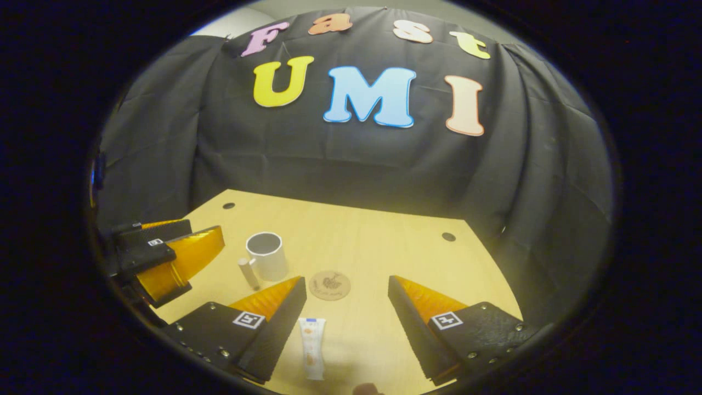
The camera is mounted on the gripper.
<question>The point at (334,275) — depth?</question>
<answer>357 millimetres</answer>
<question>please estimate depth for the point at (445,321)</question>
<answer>59 millimetres</answer>
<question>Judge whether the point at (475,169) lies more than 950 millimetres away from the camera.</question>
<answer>no</answer>
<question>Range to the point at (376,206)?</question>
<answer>742 millimetres</answer>
